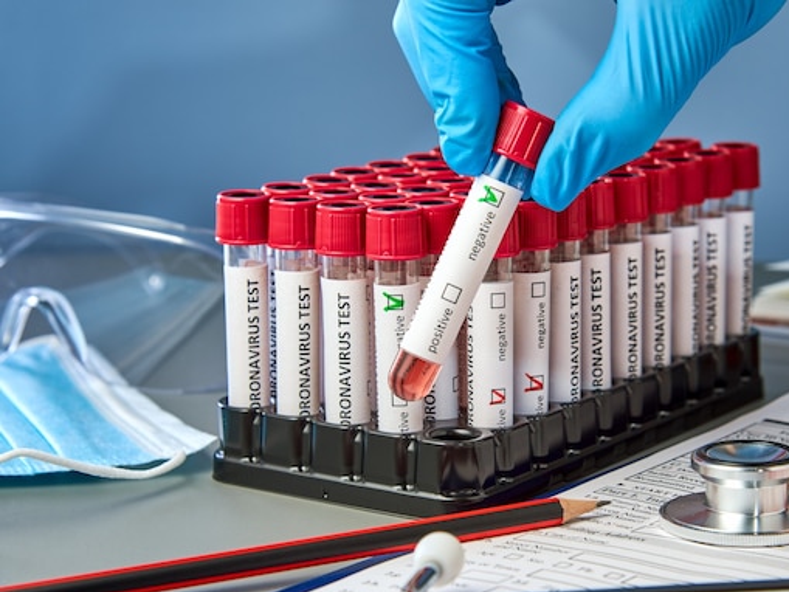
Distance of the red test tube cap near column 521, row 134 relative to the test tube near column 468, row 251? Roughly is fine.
Approx. 4 centimeters

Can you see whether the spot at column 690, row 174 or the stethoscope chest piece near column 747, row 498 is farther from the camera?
The spot at column 690, row 174

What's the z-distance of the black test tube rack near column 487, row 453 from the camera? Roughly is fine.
Approx. 64 centimeters

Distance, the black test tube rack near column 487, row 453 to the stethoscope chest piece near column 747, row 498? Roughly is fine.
Approx. 7 centimeters

